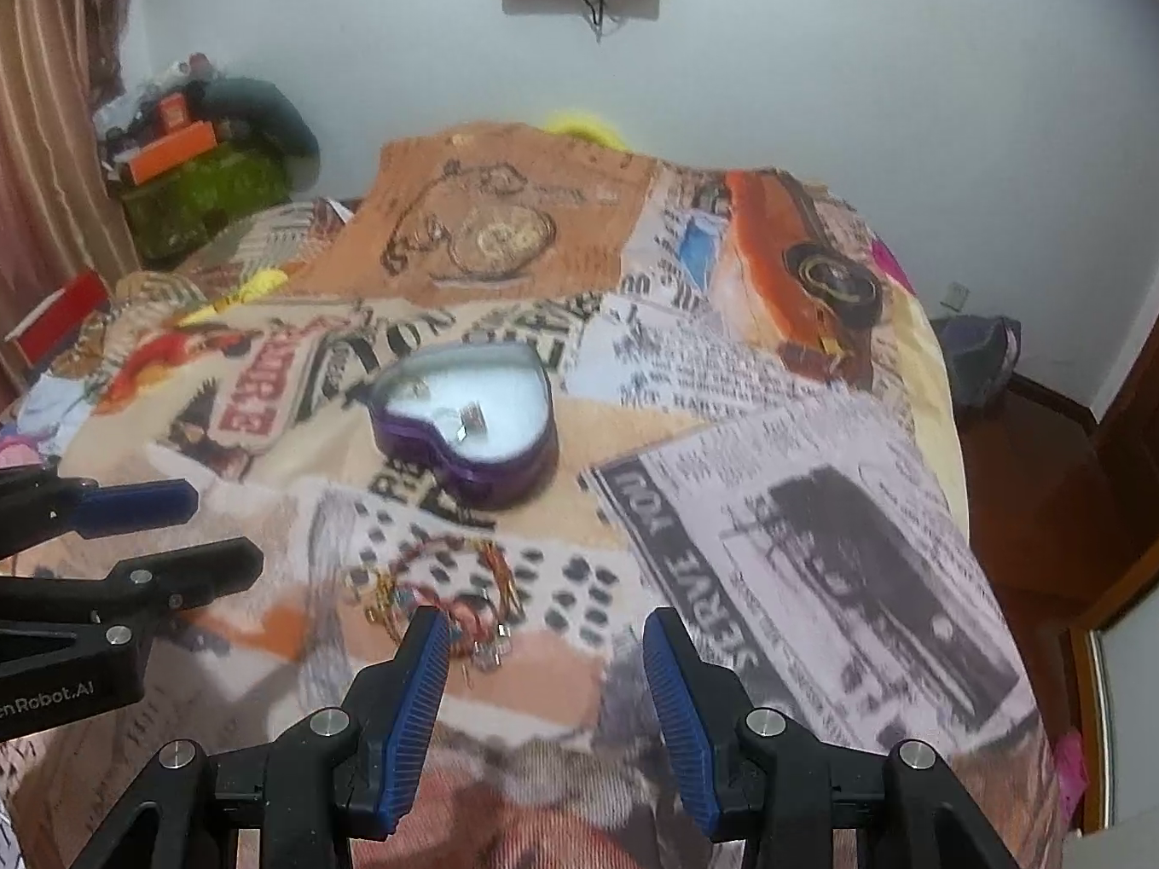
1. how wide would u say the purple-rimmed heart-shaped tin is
9.4 cm
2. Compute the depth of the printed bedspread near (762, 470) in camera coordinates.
27.7 cm
